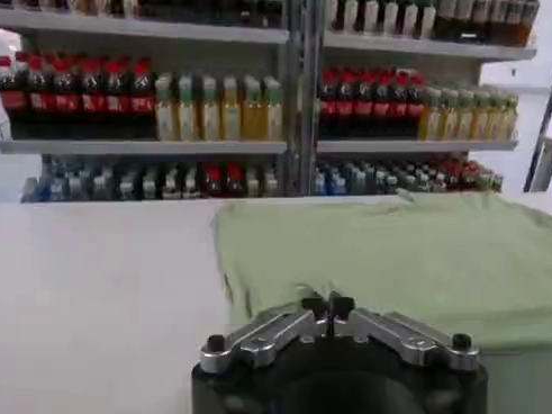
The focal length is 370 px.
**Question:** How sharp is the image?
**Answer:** The image is somewhat soft and blurry.

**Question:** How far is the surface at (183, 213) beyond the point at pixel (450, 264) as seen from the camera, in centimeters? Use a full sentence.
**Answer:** The additional distance from the camera to the surface at (183, 213), beyond the point at pixel (450, 264), is 12.5cm.

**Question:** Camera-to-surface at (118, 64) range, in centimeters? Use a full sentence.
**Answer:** Seen from the camera, the surface at (118, 64) lies at a depth of 120.8cm.

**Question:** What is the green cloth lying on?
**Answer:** A white table

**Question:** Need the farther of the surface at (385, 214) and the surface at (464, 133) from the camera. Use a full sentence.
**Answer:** Comparing the surface at (464, 133) and the surface at (385, 214), the more distant object is the surface at (464, 133).

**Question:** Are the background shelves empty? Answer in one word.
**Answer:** No

